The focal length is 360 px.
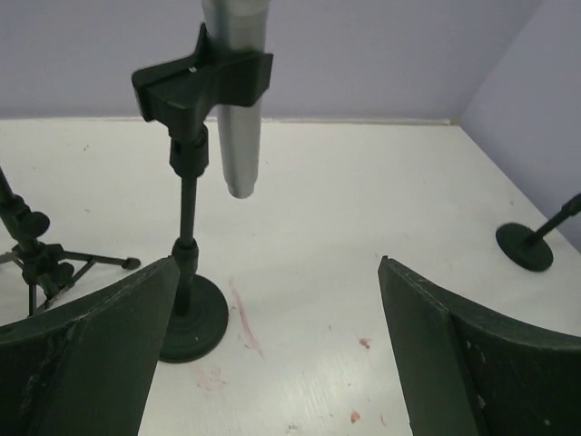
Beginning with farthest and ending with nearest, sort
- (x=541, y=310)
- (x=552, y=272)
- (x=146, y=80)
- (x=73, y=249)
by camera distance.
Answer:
1. (x=552, y=272)
2. (x=541, y=310)
3. (x=73, y=249)
4. (x=146, y=80)

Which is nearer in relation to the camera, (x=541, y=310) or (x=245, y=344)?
(x=245, y=344)

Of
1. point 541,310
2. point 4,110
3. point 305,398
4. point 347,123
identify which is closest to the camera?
point 305,398

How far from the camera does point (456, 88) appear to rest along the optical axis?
885 millimetres

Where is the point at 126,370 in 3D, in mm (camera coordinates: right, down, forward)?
(-49, 44, 104)

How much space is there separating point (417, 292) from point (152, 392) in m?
0.352

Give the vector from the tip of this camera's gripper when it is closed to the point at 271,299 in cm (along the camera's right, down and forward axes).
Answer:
(-2.1, 8.3, 32.0)

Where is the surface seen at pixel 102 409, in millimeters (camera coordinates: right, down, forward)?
(-49, 48, 91)

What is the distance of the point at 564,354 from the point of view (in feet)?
0.160

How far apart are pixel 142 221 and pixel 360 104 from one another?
21.83 inches

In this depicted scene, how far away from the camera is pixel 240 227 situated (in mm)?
533

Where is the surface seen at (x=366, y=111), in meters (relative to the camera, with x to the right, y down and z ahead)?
(0.173, -0.262, 0.836)

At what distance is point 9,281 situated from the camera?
15.56 inches

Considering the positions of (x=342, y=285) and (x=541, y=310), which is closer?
(x=342, y=285)

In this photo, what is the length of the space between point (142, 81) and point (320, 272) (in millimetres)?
383

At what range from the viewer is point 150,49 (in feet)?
1.825

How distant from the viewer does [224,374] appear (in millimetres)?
394

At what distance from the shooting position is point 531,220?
0.752 metres

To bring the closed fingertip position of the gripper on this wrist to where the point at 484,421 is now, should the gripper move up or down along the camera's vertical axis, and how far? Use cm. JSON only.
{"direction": "down", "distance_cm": 2.2}

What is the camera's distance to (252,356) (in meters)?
0.414

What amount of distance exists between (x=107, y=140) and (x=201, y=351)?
388 mm

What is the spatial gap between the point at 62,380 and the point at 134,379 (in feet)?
0.120

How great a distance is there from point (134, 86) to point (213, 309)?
0.971ft

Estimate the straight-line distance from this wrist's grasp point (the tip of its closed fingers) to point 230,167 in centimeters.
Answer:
16.8

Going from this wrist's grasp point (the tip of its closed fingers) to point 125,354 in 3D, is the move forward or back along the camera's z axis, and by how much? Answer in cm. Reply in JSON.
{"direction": "back", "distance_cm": 4.6}

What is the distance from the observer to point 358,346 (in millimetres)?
458

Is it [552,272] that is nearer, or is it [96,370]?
[96,370]
